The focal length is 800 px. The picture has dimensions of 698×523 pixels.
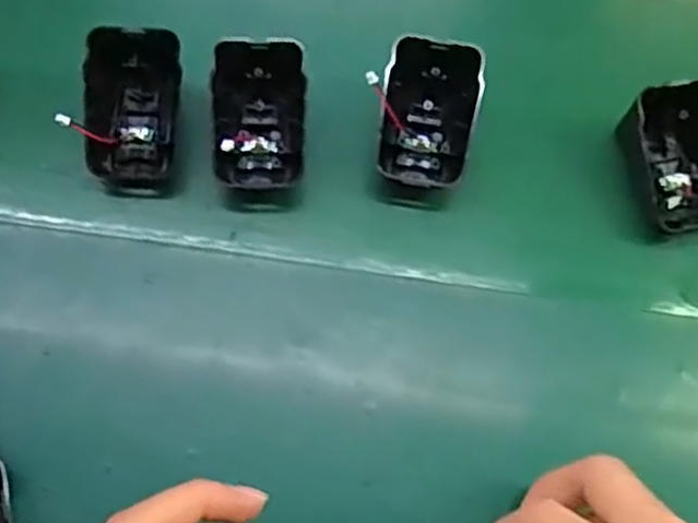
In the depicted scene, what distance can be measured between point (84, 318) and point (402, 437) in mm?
151

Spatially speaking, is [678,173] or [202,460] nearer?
[202,460]

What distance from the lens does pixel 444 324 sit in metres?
0.370

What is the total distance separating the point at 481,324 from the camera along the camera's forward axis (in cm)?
37.1

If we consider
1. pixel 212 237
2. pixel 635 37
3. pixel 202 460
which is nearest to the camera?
pixel 202 460

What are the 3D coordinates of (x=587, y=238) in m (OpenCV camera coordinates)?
(0.117, -0.011, 0.397)

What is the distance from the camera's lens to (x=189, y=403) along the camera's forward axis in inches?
13.54

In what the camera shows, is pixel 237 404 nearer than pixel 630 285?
Yes

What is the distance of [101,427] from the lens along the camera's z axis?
1.110 feet

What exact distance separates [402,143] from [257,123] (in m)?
0.072

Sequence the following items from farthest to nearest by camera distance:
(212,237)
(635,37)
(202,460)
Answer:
1. (635,37)
2. (212,237)
3. (202,460)

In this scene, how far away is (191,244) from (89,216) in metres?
0.053

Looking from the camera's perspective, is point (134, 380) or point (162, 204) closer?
point (134, 380)

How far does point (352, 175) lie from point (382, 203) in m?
0.022

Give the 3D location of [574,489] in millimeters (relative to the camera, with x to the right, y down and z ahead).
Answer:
(85, 87, 304)

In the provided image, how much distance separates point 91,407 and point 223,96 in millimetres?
155

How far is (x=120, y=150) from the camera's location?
1.258 ft

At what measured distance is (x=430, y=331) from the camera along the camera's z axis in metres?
0.368

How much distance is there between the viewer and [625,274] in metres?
0.388

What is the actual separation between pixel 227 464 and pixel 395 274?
0.119 metres

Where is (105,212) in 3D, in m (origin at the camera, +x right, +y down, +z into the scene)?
(-0.119, -0.024, 0.384)

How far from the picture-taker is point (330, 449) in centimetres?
34.1

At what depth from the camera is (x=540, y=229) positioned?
0.399 metres
